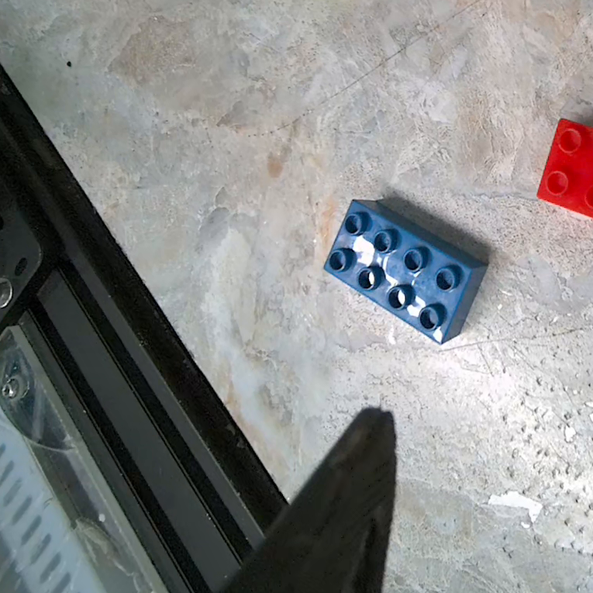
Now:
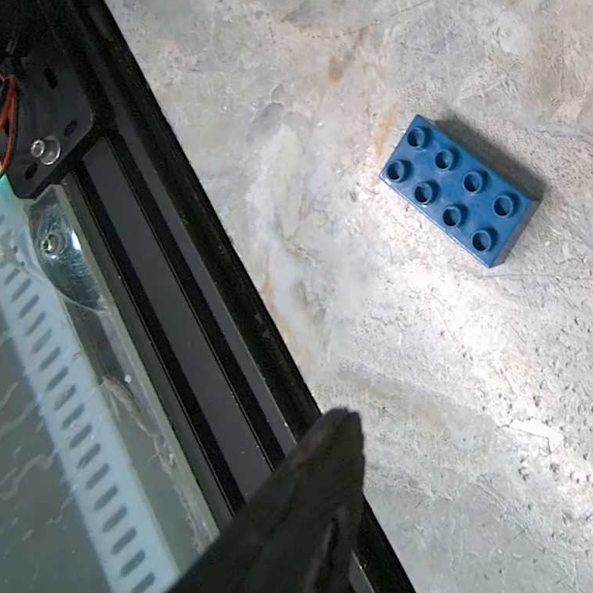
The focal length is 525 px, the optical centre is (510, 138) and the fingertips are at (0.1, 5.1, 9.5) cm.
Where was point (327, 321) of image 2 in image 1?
[294, 422]
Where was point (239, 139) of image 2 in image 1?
[189, 250]
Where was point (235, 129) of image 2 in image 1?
[183, 241]
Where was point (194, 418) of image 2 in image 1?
[172, 547]
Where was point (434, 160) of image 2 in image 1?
[374, 244]
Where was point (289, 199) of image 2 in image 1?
[243, 303]
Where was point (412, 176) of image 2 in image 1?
[354, 263]
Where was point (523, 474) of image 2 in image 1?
[508, 552]
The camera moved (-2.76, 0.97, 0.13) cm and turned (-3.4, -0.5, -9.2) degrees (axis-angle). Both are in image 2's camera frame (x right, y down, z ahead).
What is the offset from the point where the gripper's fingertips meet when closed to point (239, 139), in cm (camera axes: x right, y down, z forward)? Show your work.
In image 1: (189, 250)
Lens distortion: small
Corrected for the turn = (189, 250) rotated by (3.4, 0.5, 9.2) degrees = (187, 166)
Parallax in x = 187 - 239 = -52 px
Pixels from centre = 187 - 510 = -323 px
Depth = (focal length * move right - pixels from centre * move ahead) / parallax = (525 * (-2.76) - (-323) * 0.13) / (-52) = (-1449 - (-41.99)) / (-52) = -1407.01 / (-52) = 27.1 cm
Right of the camera = (x - centre x) * depth / focal length = (239 - 510) * 27.1 / 525 = -14.0 cm
Down from the camera = (y - centre y) * depth / focal length = (139 - 138) * 27.1 / 525 = 0.1 cm
Offset = (right, down, depth) - fingertips = (-14.0, 0.1, 27.1) - (0.1, 5.1, 9.5) = (-14.1, -5.0, 17.6) cm
Is that point where the fingertips would close? no
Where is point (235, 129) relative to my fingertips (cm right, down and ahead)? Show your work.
In image 1: (183, 241)
Lens distortion: small
Corrected for the turn = (183, 241) rotated by (3.4, 0.5, 9.2) degrees = (182, 156)
Parallax in x = 182 - 235 = -53 px
Pixels from centre = 182 - 510 = -328 px
Depth = (focal length * move right - pixels from centre * move ahead) / parallax = (525 * (-2.76) - (-328) * 0.13) / (-53) = (-1449 - (-42.64)) / (-53) = -1406.36 / (-53) = 26.5 cm
Right of the camera = (x - centre x) * depth / focal length = (235 - 510) * 26.5 / 525 = -13.9 cm
Down from the camera = (y - centre y) * depth / focal length = (129 - 138) * 26.5 / 525 = -0.5 cm
Offset = (right, down, depth) - fingertips = (-13.9, -0.5, 26.5) - (0.1, 5.1, 9.5) = (-14.0, -5.6, 17.0) cm
Is that point where the fingertips would close? no
